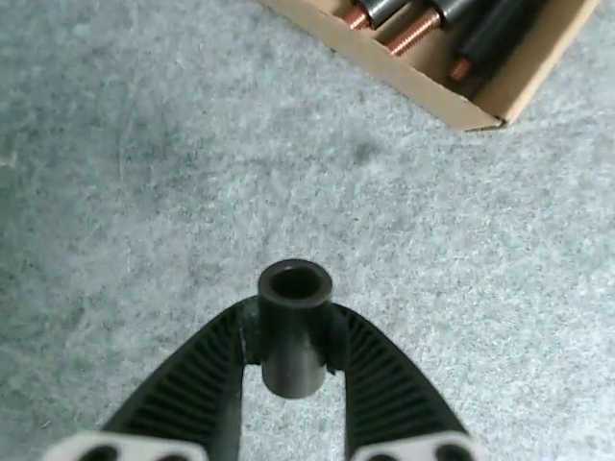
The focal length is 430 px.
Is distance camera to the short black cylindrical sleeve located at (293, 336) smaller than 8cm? no
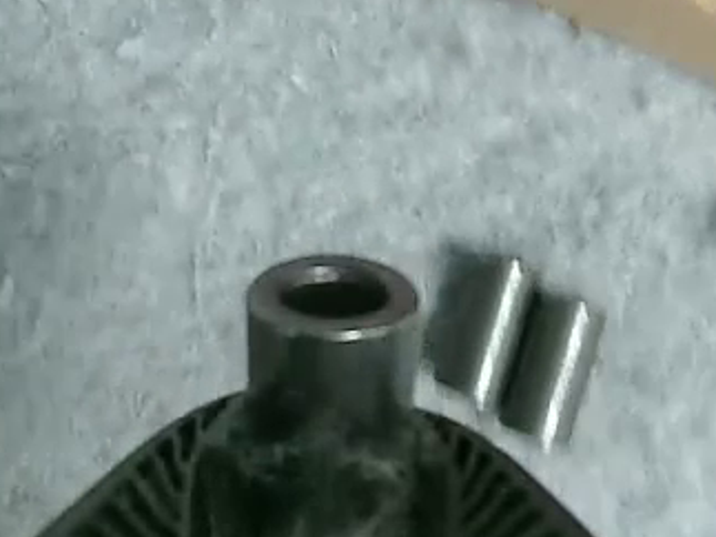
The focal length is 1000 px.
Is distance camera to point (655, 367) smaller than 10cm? no
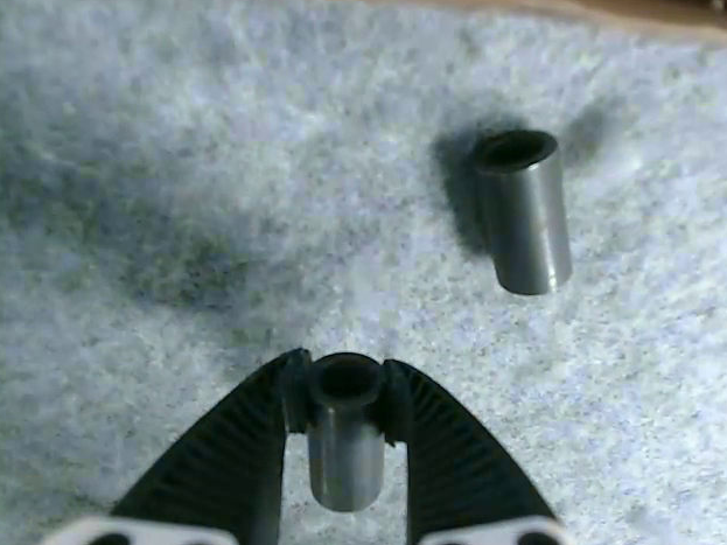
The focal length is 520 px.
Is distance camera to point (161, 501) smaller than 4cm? no
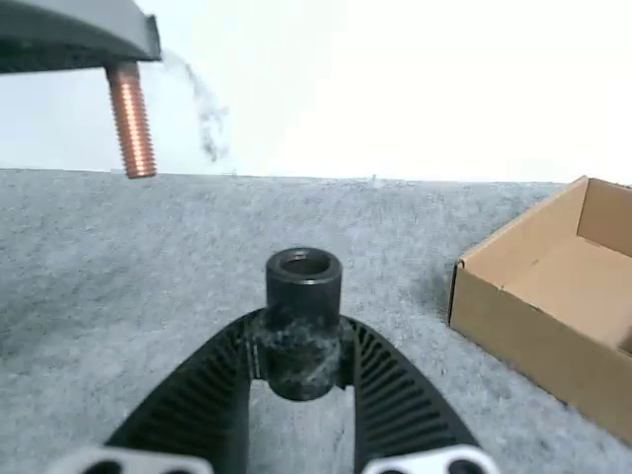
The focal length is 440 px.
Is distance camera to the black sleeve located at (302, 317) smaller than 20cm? yes
